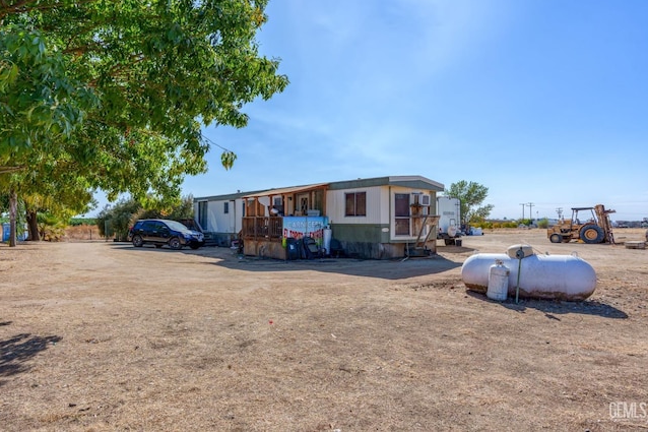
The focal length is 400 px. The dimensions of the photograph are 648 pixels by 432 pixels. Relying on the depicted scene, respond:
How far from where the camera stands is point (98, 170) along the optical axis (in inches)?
334

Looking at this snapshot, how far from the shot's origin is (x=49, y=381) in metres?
3.41

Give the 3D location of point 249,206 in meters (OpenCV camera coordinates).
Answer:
(-3.79, -0.46, 20.33)

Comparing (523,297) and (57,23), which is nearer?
(57,23)

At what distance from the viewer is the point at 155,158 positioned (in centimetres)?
886

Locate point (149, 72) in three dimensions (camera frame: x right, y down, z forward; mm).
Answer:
(-2134, -1754, 4904)

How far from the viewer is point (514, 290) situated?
22.9 feet

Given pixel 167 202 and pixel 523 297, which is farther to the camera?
pixel 167 202

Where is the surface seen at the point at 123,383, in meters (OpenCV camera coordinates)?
(-1.69, 1.41, 3.37)

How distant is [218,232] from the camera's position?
23.1 meters

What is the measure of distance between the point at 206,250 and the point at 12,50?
1730 centimetres

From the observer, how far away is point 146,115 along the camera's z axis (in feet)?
16.2

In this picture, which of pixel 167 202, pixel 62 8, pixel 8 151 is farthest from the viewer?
pixel 167 202

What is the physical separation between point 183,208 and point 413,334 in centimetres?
2434

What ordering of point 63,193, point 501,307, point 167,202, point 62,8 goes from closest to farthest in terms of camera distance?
point 62,8 → point 501,307 → point 167,202 → point 63,193

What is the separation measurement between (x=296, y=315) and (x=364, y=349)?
1666mm

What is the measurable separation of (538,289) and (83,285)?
880cm

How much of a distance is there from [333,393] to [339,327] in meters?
1.93

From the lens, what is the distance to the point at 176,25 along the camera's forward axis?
429 cm

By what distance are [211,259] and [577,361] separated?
12.8 meters

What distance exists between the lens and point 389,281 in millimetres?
9181

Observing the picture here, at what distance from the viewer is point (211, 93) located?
5.21 metres

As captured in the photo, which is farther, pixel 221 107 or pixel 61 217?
pixel 61 217
